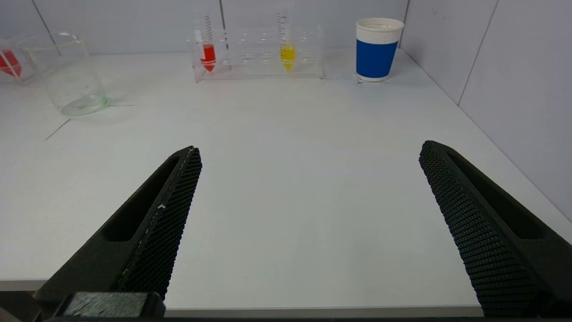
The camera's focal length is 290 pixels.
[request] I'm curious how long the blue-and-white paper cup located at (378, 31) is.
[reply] 10.8 centimetres
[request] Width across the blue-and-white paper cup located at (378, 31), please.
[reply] 6.2 centimetres
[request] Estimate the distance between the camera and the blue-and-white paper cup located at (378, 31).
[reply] 44.6 centimetres
